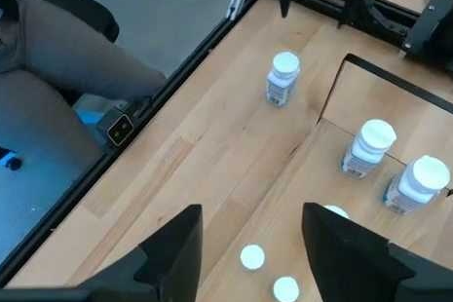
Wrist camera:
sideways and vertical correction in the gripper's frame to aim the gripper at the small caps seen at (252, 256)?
Go 19 millimeters to the right and 155 millimeters down.

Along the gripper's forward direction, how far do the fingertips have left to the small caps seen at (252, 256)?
That'd be 192 millimeters.

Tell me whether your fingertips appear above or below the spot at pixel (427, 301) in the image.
In the image, the fingertips are above the spot at pixel (427, 301).

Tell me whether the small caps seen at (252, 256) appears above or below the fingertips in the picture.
The small caps seen at (252, 256) appears below the fingertips in the picture.

